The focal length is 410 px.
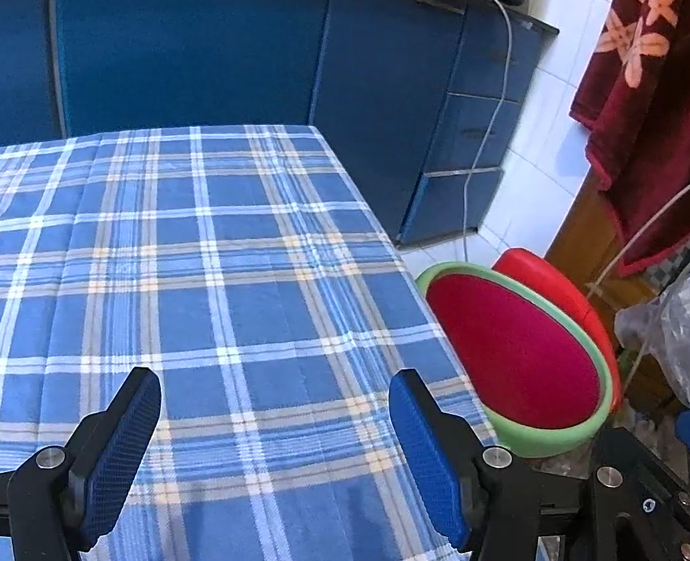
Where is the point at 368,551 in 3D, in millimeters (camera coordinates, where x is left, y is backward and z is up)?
(-17, -180, -139)

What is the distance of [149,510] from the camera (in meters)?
0.166

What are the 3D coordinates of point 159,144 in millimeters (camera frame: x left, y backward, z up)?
(207, -416, 155)

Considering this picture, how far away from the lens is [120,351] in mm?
228

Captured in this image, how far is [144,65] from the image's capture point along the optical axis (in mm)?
529

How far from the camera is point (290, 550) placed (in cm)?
17.2

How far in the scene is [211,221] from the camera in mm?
336

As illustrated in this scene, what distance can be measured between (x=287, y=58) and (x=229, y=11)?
14.8 centimetres

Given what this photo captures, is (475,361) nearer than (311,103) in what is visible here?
Yes

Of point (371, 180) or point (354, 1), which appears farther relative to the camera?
point (371, 180)

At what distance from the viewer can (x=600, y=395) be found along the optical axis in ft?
1.177

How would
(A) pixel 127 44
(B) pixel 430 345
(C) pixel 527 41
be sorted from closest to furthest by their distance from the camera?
1. (B) pixel 430 345
2. (A) pixel 127 44
3. (C) pixel 527 41

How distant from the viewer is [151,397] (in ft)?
0.325

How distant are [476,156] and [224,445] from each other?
1.172 m

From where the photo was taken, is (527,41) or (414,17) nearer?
(414,17)

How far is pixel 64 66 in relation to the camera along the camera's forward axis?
1.473 feet

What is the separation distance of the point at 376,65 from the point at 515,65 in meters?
0.517

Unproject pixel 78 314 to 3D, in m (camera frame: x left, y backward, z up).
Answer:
(0.179, -0.237, -0.025)

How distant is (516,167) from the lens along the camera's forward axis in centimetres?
126.3

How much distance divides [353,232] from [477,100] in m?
0.874

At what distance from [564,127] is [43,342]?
1.324 metres

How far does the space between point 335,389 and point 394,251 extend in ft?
0.496

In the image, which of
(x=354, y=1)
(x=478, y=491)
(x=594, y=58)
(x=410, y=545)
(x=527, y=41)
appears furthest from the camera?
(x=527, y=41)
